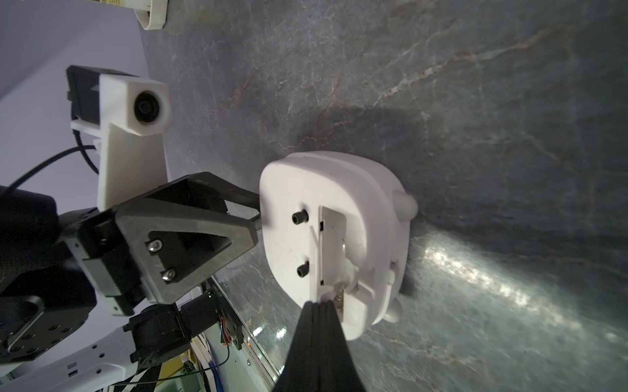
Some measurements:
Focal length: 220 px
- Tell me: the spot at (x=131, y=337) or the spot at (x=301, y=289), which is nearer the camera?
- The spot at (x=301, y=289)
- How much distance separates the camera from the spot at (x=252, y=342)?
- 0.373 m
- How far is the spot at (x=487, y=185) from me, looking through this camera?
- 0.089 m
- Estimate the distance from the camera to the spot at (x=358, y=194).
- 0.099 m
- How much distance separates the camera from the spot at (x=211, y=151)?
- 0.302 m
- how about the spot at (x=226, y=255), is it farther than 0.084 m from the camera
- Yes
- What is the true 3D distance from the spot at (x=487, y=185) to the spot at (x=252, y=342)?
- 0.412 m
